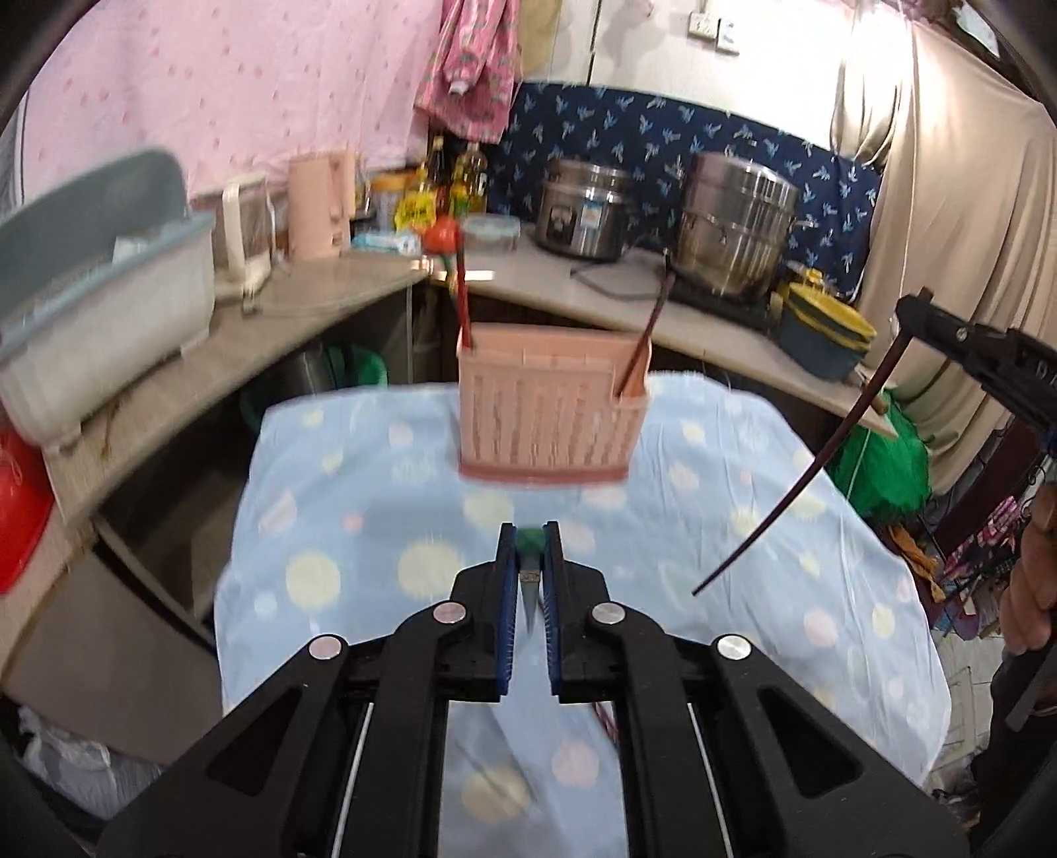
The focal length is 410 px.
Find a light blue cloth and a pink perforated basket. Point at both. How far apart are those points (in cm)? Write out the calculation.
Light blue cloth: pixel (357, 525), depth ≈ 35.0 cm
Pink perforated basket: pixel (541, 415), depth ≈ 37.9 cm
Offset in the image plane ≈ 20.1 cm
Depth offset = 37.9 - 35.0 = 2.9 cm
Distance = √(offset in the image plane² + depth offset²) = √(20.1² + 2.9²) = 20.3 cm
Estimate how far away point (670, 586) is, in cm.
34.4
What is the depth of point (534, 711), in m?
0.249
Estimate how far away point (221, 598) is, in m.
0.264
